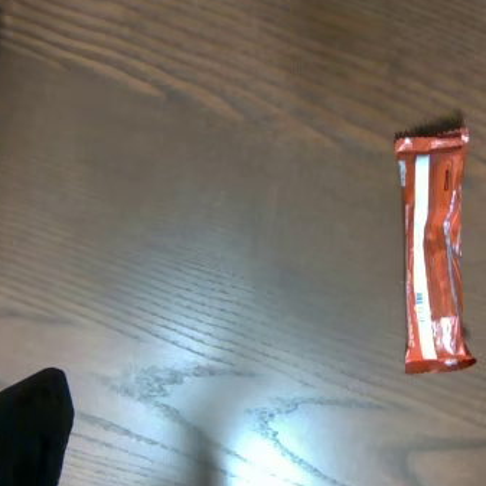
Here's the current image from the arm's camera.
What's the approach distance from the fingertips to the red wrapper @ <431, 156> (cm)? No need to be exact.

It's 26 cm.

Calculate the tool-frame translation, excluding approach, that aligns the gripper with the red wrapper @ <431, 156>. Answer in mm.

The gripper should go 101 mm to the right and 30 mm down.

